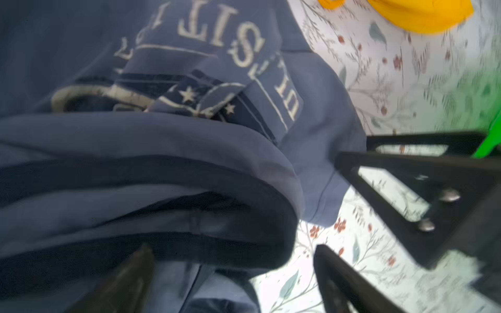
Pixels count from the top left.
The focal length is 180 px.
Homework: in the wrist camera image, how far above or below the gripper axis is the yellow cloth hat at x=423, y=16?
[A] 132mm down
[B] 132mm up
B
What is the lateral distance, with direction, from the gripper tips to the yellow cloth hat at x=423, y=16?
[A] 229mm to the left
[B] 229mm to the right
B
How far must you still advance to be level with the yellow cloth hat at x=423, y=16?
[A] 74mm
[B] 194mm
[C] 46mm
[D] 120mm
B
